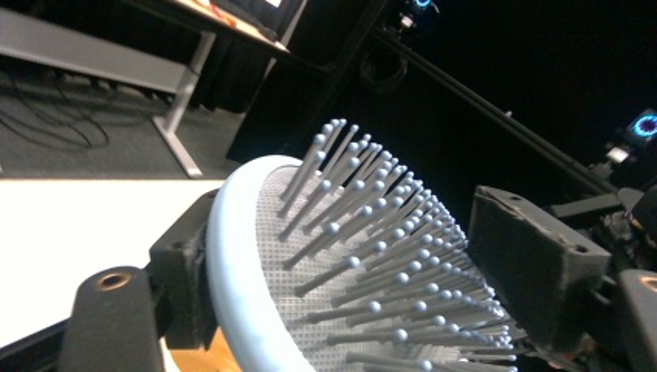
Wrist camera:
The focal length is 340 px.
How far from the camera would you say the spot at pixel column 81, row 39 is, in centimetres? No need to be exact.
Approximately 127 centimetres.
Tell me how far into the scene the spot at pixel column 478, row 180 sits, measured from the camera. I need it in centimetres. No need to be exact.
Estimated at 117 centimetres.
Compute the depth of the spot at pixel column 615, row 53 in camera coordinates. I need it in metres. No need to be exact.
Maybe 1.00 metres.
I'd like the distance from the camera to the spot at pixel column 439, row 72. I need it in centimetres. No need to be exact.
Close to 124 centimetres.
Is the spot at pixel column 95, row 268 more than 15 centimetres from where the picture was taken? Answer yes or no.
Yes.
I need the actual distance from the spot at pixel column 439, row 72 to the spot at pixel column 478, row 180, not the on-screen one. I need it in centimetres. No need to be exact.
Estimated: 42 centimetres.
